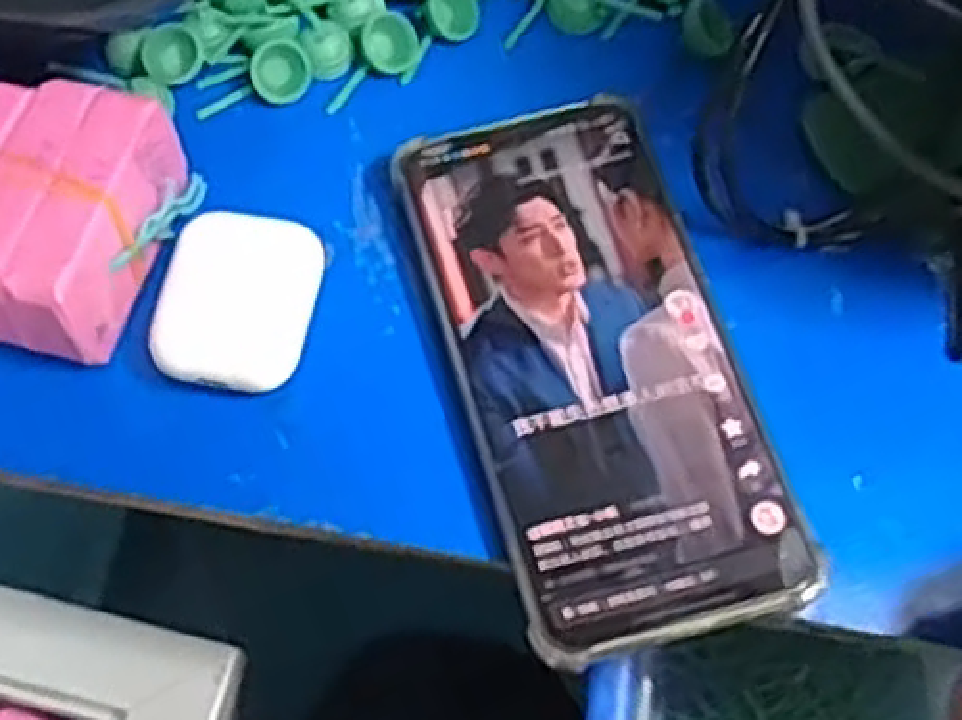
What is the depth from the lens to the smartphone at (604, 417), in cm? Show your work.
Opposite edges: (527, 114), (688, 636)
Actual size across the line of sight ≈ 15.2 cm
Size in pixels = √((688 − 527)² + (636 − 114)²) = 546 px
Focal length ≈ 1250 px
Depth = focal length × actual size ÷ size in pixels = 1250 × 15.2 ÷ 546 = 34.8 cm
